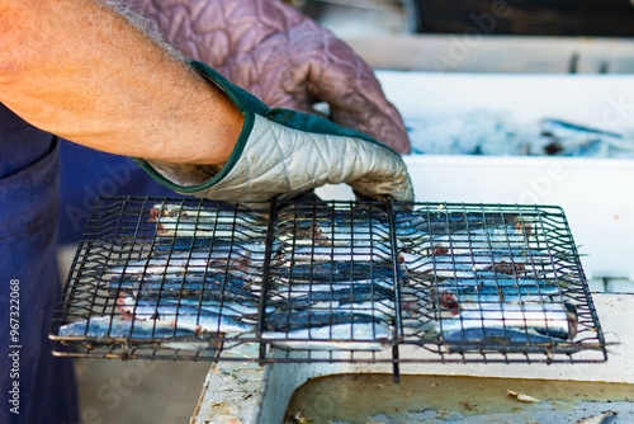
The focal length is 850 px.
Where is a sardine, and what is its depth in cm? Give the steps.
Position in the image: (189, 288)
Edges: (107, 286), (258, 290)
Size in the image = sqrt((258 - 107)^2 + (290 - 286)^2) = 151 px
Real size: about 11.8 cm
Depth = focal length * real size / size in the image = 850 * 11.8 / 151 = 66.4 cm
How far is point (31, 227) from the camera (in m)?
0.83
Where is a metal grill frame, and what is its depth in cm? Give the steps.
Position in the image: (405, 345)
Edges: (70, 281), (587, 288)
Size in the image = sqrt((587 - 70)^2 + (288 - 281)^2) = 517 px
Real size: about 43.5 cm
Depth = focal length * real size / size in the image = 850 * 43.5 / 517 = 71.5 cm
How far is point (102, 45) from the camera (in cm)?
60.1
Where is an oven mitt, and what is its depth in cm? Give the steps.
Position in the image: (288, 158)
Edges: (138, 160), (405, 165)
Size in the image = sqrt((405 - 138)^2 + (165 - 160)^2) = 267 px
Real size: about 22.5 cm
Depth = focal length * real size / size in the image = 850 * 22.5 / 267 = 71.6 cm
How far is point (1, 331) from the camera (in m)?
0.81
